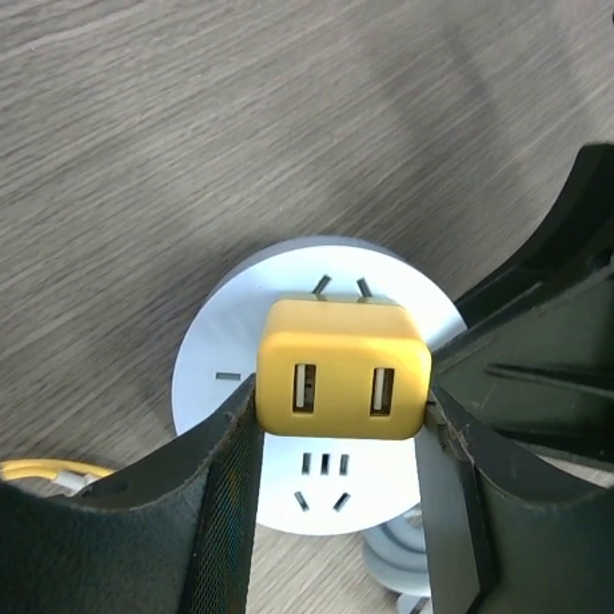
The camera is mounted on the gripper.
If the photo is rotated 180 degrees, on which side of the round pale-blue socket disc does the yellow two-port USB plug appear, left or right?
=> Left.
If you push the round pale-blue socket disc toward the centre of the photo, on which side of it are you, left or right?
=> Left.
